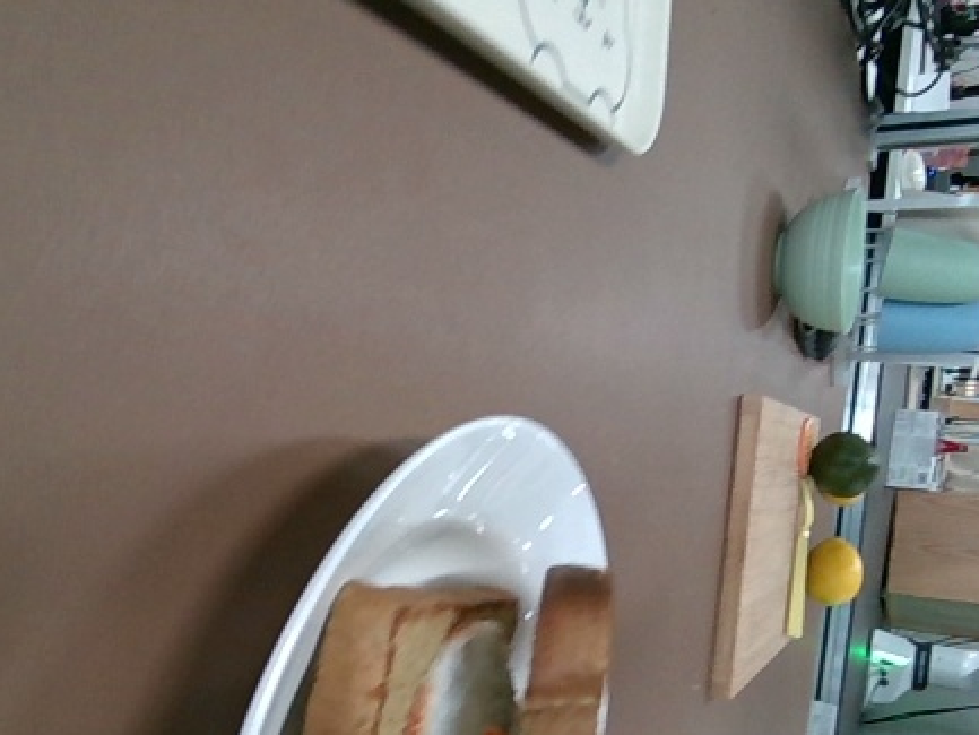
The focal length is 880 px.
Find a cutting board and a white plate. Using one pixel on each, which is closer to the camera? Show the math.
Cutting board: pixel (758, 557), depth ≈ 70.9 cm
White plate: pixel (491, 505), depth ≈ 27.4 cm
Comparison: 27.4 < 70.9
Answer: white plate
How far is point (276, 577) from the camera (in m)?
0.219
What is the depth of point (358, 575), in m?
0.209
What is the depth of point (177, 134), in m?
0.180
